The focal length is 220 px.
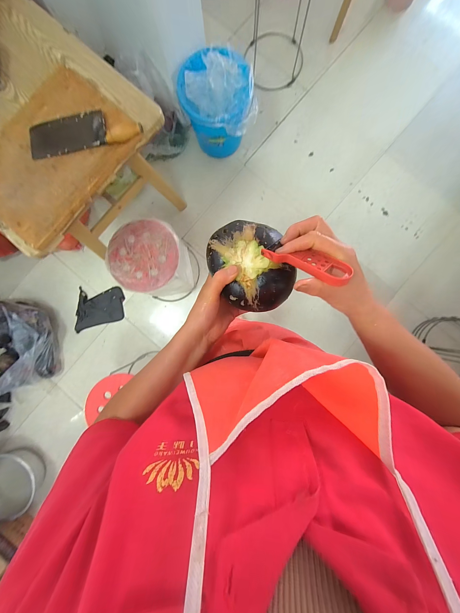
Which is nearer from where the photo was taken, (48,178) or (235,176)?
(48,178)

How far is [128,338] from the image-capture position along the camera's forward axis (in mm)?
1386

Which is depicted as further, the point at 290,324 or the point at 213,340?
the point at 290,324

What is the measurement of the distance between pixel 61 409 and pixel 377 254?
93.61 inches

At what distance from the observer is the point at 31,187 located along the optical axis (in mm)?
643

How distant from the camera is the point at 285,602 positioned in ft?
0.364

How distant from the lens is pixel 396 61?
1365 millimetres

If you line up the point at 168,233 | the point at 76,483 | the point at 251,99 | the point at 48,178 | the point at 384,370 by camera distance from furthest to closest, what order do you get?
the point at 251,99 > the point at 168,233 > the point at 48,178 > the point at 384,370 > the point at 76,483

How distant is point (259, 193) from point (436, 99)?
1.172 m

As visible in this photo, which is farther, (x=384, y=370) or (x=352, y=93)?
(x=352, y=93)

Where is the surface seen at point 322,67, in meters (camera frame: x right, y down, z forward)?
(0.586, -1.515, 1.413)

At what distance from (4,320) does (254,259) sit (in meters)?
1.474

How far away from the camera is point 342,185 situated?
1.330 m

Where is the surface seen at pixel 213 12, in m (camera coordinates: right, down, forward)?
(-0.095, -1.726, 1.309)

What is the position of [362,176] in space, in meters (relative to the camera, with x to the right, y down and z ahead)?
(0.780, -0.768, 1.313)

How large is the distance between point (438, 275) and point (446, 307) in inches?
8.11

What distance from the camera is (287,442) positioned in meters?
0.175

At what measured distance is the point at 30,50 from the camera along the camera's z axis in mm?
693

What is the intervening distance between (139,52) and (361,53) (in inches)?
52.97

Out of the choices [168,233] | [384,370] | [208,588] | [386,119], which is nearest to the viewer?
[208,588]

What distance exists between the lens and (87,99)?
668 mm

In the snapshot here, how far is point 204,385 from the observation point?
0.770 ft

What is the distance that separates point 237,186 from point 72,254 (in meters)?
1.072
